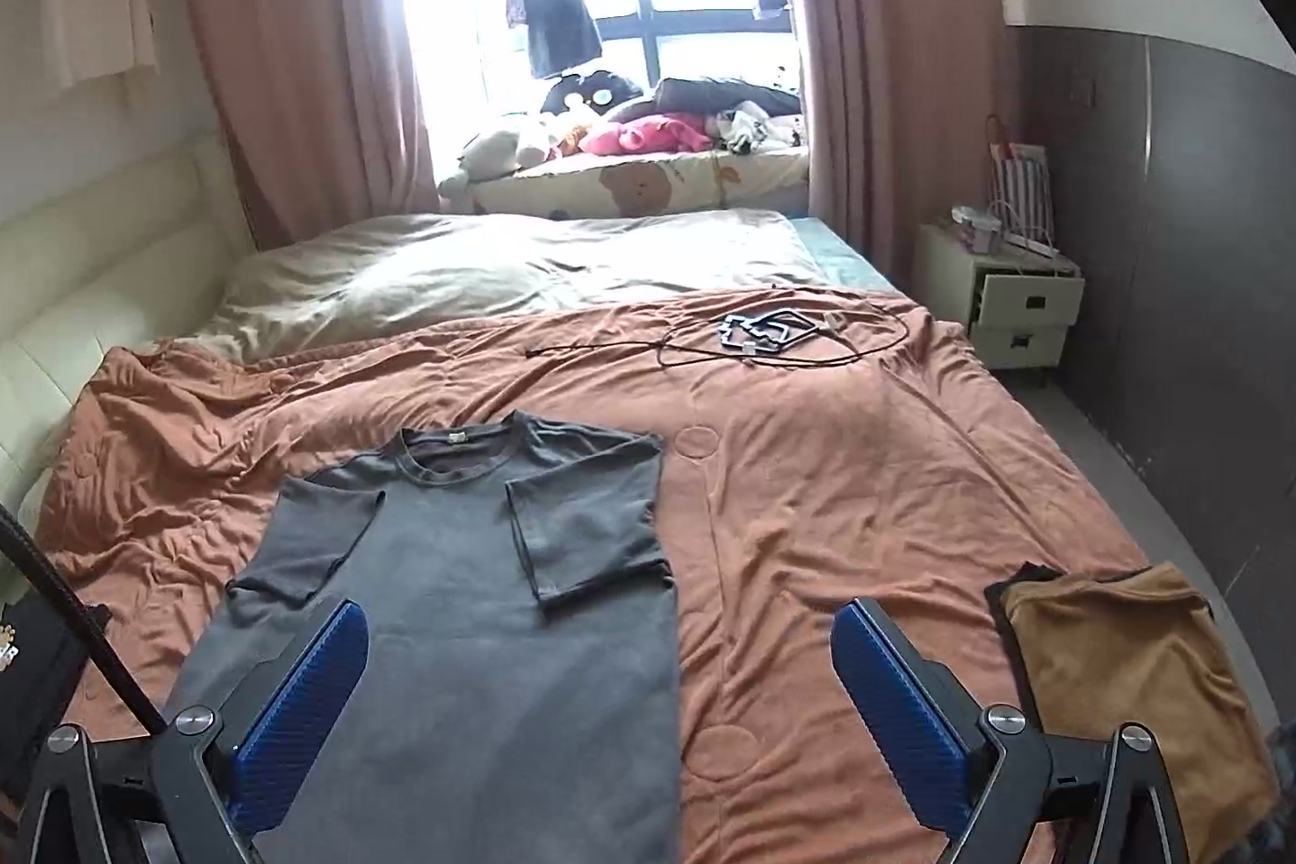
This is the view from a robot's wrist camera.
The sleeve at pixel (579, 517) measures 0.5 feet across.
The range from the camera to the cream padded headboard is 3.8 feet.
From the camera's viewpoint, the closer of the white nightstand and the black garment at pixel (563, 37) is the white nightstand.
